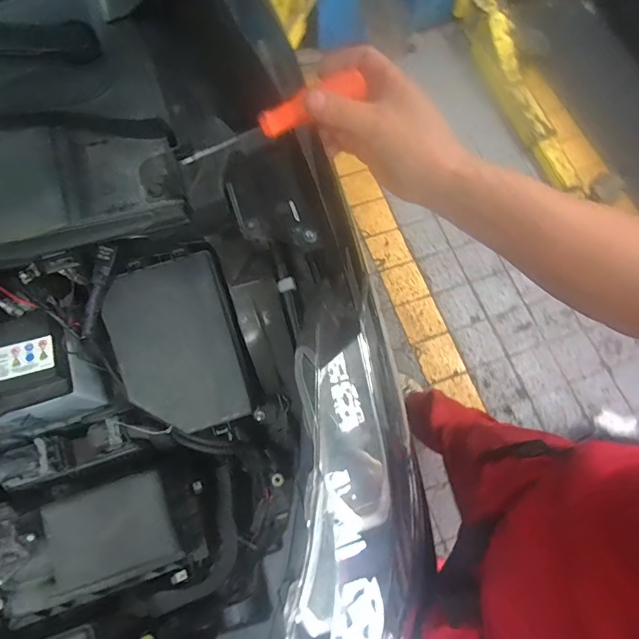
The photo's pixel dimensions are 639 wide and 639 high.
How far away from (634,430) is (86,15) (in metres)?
1.70

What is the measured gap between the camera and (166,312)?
564 mm

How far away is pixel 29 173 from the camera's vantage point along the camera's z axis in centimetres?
49.8

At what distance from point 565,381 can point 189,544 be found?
51.38 inches

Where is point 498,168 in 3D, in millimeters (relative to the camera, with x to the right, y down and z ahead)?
(148, -125, 355)

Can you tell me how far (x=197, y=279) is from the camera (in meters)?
0.57

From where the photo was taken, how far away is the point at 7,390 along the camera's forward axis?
504mm

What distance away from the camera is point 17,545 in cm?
51.3

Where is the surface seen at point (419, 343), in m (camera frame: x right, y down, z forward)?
(0.357, 0.084, 1.530)

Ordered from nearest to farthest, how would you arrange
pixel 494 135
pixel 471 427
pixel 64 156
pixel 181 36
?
pixel 64 156, pixel 181 36, pixel 471 427, pixel 494 135

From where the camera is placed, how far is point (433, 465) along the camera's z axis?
133.9cm

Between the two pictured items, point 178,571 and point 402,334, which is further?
point 402,334

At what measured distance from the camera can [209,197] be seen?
0.46 m

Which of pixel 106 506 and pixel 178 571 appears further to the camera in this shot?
pixel 178 571

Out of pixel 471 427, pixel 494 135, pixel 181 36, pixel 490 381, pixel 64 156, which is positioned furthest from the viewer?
pixel 494 135

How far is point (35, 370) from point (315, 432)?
0.34 metres

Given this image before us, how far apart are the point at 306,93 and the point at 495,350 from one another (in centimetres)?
134.7

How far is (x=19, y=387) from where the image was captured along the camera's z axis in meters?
0.51

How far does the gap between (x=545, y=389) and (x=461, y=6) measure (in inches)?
60.97

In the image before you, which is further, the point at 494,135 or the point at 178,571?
the point at 494,135

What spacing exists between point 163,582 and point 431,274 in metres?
1.31

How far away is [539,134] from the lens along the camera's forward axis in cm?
168.5

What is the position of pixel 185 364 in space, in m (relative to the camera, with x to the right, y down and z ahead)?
(-0.175, 0.059, 0.559)
